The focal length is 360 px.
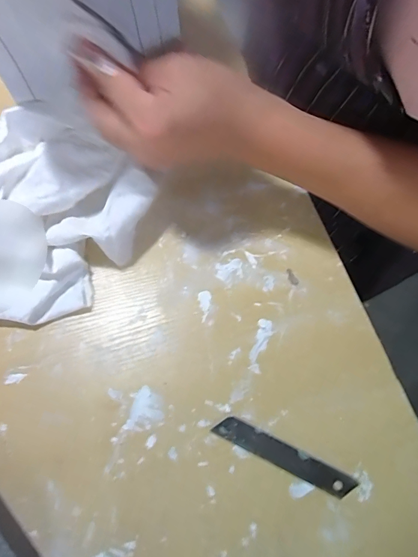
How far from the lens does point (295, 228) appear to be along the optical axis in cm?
31.7

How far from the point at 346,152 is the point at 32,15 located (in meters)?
0.211

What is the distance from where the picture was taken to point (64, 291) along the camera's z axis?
11.37 inches

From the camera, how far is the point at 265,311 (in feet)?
0.940

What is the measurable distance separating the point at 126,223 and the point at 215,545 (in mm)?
234

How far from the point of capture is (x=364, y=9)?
0.556 ft

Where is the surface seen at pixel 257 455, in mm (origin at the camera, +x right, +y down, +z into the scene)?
(34, 124, 244)

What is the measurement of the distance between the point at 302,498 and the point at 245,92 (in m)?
0.269

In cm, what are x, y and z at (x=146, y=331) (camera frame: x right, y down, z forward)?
(-5.0, 4.3, 28.0)

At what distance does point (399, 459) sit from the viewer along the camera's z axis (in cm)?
24.1

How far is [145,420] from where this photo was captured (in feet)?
0.830

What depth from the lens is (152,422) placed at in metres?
0.252

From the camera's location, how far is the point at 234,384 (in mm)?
264

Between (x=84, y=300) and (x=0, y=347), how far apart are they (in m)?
0.075

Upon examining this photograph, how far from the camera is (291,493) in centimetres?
23.5

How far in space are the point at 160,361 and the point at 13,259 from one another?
0.141 meters

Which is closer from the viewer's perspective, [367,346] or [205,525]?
[205,525]

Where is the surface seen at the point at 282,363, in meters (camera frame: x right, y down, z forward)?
(0.056, 0.065, 0.271)

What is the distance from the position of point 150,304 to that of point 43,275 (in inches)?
3.48

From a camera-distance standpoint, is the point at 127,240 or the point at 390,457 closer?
the point at 390,457

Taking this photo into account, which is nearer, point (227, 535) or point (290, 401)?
point (227, 535)
